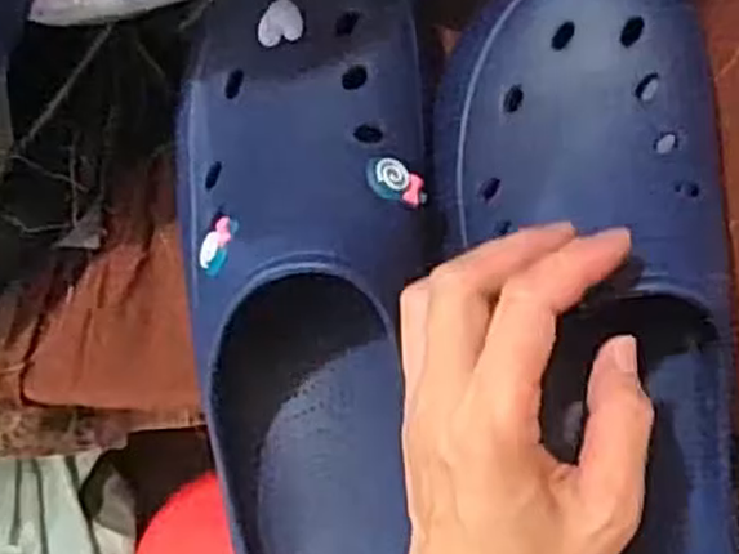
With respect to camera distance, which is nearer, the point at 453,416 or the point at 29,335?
the point at 453,416

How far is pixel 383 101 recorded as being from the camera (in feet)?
1.34

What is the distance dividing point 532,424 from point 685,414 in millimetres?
135

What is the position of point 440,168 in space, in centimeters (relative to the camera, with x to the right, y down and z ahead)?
(3.0, -4.6, 42.4)

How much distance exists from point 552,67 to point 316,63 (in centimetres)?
9.4

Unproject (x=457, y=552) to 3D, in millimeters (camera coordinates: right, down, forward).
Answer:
(27, 85, 311)

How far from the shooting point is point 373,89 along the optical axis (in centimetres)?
40.6

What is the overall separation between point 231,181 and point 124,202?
0.09 meters

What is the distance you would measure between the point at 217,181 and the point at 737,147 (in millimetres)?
227

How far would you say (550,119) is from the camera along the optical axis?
396 millimetres

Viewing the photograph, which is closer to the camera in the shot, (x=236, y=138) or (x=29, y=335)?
(x=236, y=138)

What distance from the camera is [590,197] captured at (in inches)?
15.06

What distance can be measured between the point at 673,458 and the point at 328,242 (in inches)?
6.68

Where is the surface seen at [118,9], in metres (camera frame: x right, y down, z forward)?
(-0.098, -0.105, 0.402)

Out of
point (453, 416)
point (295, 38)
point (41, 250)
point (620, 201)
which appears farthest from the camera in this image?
point (41, 250)

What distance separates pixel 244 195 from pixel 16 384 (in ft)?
0.56

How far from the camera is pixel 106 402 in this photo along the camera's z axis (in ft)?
1.62

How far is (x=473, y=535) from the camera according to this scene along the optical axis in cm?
30.4

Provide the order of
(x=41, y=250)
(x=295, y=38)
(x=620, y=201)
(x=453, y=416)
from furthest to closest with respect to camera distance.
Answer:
(x=41, y=250) → (x=295, y=38) → (x=620, y=201) → (x=453, y=416)

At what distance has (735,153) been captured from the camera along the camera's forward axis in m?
0.44

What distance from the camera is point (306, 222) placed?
1.266 ft

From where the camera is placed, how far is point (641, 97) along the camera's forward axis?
0.39 m

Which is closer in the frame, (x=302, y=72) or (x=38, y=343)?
(x=302, y=72)
